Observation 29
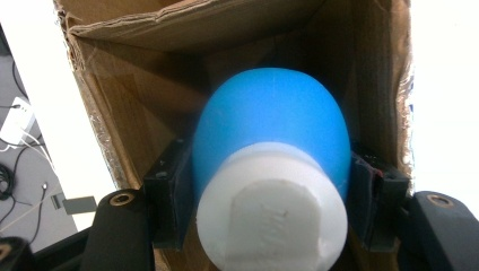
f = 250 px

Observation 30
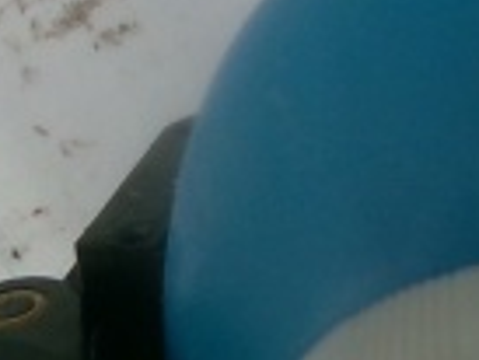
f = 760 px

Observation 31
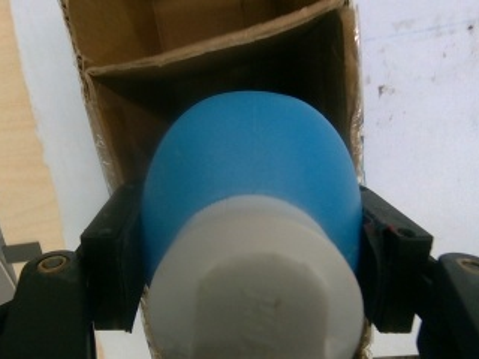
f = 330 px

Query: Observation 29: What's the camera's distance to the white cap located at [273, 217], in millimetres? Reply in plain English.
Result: Its depth is about 57 mm.
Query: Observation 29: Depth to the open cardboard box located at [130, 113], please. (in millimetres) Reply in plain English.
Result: The depth is 101 mm.
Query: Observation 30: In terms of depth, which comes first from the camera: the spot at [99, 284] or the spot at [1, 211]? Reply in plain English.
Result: Pretty sure it's the spot at [99, 284].
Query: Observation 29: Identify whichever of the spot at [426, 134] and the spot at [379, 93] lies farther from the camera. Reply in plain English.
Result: The spot at [426, 134] lies farther out.
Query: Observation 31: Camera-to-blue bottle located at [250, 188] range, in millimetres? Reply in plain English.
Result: Roughly 72 mm.
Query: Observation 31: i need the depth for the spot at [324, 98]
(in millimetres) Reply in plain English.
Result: 149 mm.
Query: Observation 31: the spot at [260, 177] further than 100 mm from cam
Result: no
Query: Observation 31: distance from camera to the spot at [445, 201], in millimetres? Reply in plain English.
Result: Estimated at 302 mm.
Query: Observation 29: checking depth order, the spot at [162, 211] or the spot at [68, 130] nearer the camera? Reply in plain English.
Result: The spot at [162, 211] sits closer.
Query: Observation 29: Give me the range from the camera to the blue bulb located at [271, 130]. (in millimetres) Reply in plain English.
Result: Depth: 73 mm.
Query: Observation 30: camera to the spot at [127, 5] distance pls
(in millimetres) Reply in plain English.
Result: That's 221 mm.
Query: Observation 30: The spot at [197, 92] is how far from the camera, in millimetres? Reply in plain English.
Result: Its depth is about 225 mm.
